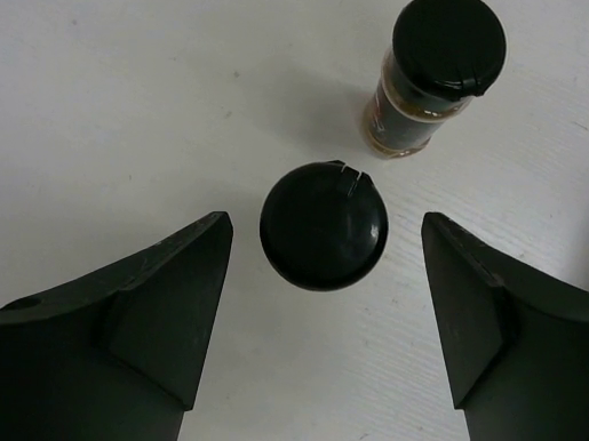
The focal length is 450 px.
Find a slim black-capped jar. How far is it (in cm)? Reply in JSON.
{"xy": [323, 213], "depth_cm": 14.0}
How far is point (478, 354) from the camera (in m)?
0.090
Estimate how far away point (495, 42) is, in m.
0.156
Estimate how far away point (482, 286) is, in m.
0.087
